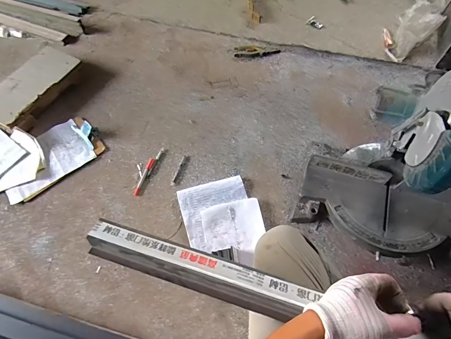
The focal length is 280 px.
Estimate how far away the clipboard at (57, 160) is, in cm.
96.3
